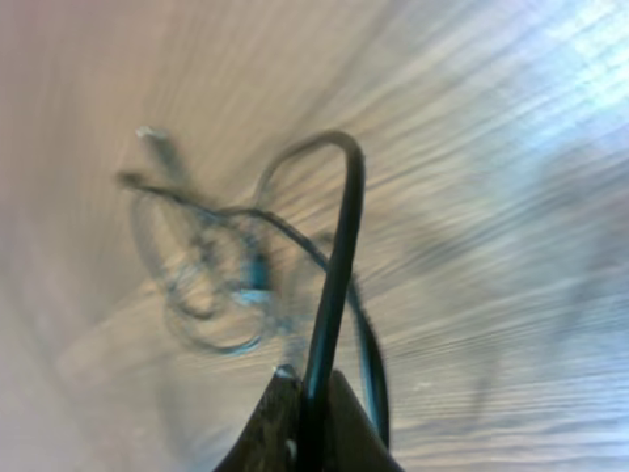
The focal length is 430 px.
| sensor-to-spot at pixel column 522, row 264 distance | 16.5 centimeters. |
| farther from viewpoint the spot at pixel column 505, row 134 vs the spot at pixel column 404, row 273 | The spot at pixel column 404, row 273. |
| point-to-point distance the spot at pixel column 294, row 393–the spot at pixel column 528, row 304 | 12.8 centimeters. |
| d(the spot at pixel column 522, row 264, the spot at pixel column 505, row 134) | 5.1 centimeters. |
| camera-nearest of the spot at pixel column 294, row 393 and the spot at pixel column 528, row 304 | The spot at pixel column 294, row 393. |
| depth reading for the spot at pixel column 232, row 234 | 29.0 centimeters. |
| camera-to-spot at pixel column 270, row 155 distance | 23.8 centimeters. |
